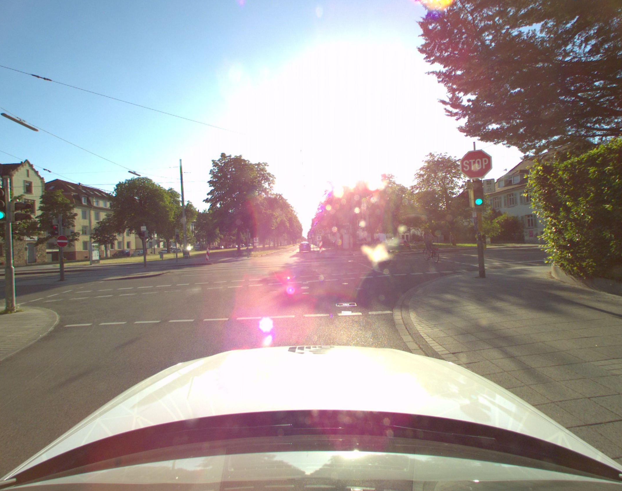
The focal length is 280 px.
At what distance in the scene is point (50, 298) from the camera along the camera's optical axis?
31.3 ft

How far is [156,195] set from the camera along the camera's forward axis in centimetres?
5630

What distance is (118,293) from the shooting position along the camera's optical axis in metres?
9.88

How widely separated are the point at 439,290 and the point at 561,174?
3765mm

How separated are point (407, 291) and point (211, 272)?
10.5 metres

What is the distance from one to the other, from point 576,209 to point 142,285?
45.1 feet

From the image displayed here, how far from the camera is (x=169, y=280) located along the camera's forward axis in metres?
12.4

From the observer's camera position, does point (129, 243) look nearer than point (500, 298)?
No

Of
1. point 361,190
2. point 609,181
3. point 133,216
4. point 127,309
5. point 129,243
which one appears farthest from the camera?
point 129,243

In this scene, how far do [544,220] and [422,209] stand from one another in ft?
93.5

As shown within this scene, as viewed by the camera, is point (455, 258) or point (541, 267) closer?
point (541, 267)

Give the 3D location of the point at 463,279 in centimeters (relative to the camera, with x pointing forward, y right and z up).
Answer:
(901, 479, -105)

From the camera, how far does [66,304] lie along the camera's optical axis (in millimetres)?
8184

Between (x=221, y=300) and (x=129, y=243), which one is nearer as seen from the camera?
(x=221, y=300)

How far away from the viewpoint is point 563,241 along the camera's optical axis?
6.88 metres

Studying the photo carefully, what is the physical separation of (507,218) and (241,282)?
3909cm

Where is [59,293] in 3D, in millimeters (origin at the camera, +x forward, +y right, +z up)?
(10354, -9294, -1751)

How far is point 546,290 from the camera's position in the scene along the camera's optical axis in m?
6.45

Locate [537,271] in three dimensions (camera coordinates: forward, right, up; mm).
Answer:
(9288, 7305, -823)

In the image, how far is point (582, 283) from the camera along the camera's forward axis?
260 inches

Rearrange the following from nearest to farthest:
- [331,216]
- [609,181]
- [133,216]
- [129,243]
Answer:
1. [609,181]
2. [331,216]
3. [133,216]
4. [129,243]

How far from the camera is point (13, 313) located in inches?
274

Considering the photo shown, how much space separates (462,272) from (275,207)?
3923 centimetres
